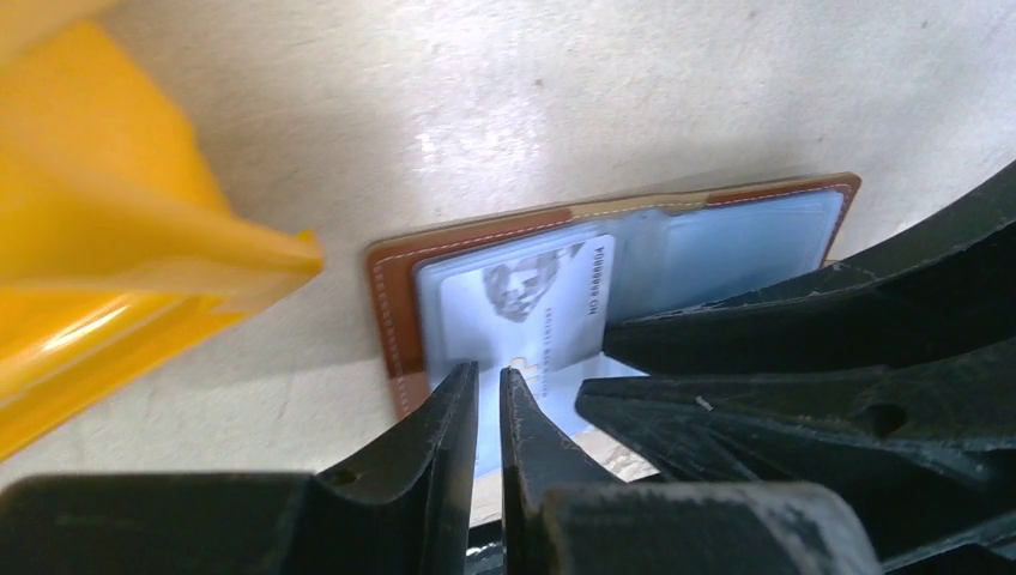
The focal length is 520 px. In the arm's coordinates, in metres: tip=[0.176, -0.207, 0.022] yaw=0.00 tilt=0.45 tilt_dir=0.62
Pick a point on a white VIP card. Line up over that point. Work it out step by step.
White VIP card: pixel (524, 306)
Spot straight below the gripper: (480, 360)
Error right in the picture ≈ 0.014 m
Error up in the picture ≈ 0.017 m
Picture right, in the arm's axes = (cos(yaw), sin(yaw)) = (cos(0.00), sin(0.00)) = (1.000, 0.000)
Picture up, in the arm's axes = (-sin(yaw), cos(yaw)) = (0.000, 1.000)
Move = error right * picture right + error up * picture up = 0.014 * (1.000, 0.000) + 0.017 * (0.000, 1.000) = (0.014, 0.017) m
Target = tip + move = (0.176, -0.207) + (0.014, 0.017) = (0.190, -0.190) m
Length of the move = sqrt(0.014^2 + 0.017^2) = 0.022 m
Lined up already (within 0.02 m)? 0.022 >= 0.02, so no
